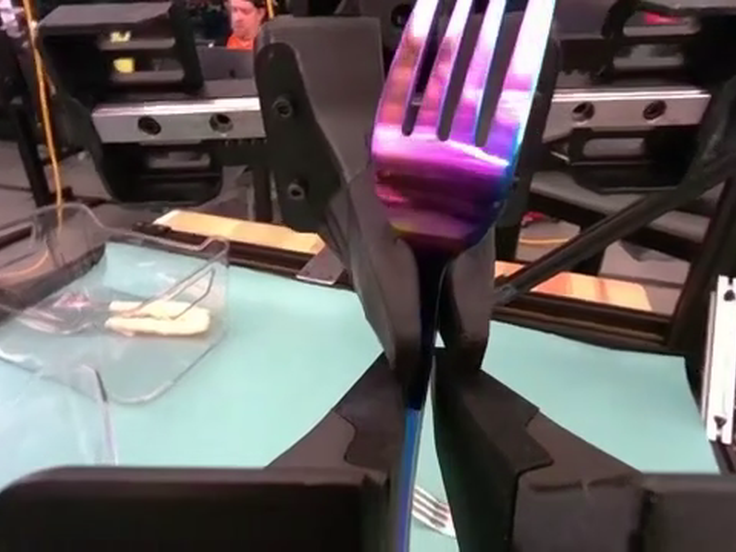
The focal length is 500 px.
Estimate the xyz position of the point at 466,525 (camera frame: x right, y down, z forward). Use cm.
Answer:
(1.6, 4.0, 7.8)

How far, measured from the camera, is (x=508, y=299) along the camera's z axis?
22.05 inches

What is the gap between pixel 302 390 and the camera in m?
0.47

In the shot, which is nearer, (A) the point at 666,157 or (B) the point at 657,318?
(A) the point at 666,157

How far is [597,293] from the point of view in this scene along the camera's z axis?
0.66 metres

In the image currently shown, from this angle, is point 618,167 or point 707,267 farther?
point 707,267

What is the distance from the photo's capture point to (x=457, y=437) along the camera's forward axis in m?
0.08

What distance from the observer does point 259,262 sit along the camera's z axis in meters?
0.67

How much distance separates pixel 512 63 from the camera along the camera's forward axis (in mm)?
81

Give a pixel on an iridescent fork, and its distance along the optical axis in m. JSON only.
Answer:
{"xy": [465, 154], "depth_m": 0.083}

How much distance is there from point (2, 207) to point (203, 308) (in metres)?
2.83

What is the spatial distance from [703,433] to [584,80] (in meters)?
0.43

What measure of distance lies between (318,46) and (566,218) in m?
0.81

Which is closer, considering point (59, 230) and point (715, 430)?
point (715, 430)

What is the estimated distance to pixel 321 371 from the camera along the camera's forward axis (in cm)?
49.5

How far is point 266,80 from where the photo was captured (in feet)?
0.41

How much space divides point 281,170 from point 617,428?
423 millimetres

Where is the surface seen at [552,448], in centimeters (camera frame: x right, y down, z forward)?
(2.4, 2.2, 6.3)
